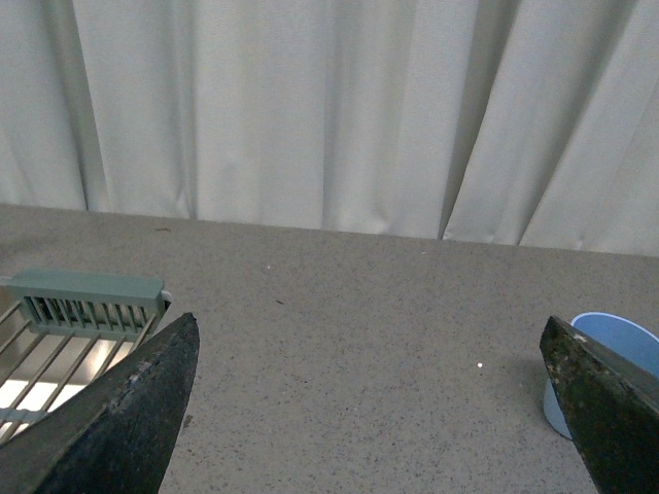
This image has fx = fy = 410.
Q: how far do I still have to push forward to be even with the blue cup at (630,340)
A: 197 millimetres
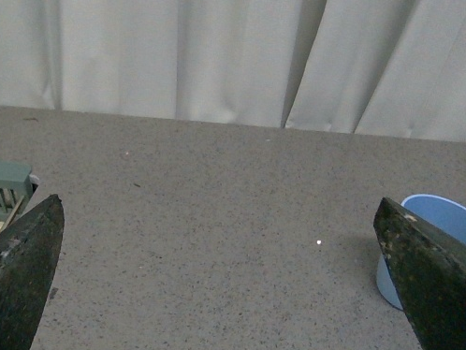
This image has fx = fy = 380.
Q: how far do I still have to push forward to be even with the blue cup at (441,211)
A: 206 millimetres
